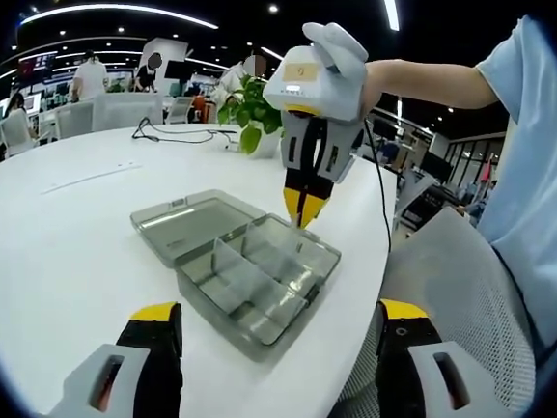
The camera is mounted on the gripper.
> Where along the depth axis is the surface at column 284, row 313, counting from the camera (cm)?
19.8 cm
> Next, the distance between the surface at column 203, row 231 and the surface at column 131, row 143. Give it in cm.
59.6 cm
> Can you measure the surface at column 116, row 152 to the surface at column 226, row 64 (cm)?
521.9 cm
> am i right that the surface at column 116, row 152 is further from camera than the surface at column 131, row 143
no
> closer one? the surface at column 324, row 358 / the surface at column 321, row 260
the surface at column 324, row 358
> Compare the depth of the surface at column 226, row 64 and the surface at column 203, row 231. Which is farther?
the surface at column 226, row 64
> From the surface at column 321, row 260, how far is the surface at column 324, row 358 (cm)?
12.6 cm
